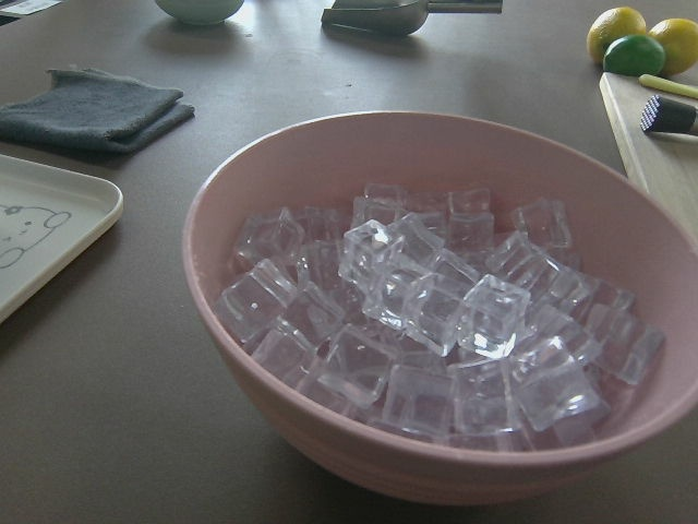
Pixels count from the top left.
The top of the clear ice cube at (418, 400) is 6.3 cm above the table.
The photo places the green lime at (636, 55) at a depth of 57.1 cm.
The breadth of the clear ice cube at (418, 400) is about 2.3 cm.
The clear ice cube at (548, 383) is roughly 2.6 cm across.
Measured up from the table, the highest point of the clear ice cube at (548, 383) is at 7.1 cm.
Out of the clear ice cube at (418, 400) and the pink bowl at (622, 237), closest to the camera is the clear ice cube.
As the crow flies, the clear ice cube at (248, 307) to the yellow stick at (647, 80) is 55.2 cm.
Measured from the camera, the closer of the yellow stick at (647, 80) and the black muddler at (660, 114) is the black muddler.
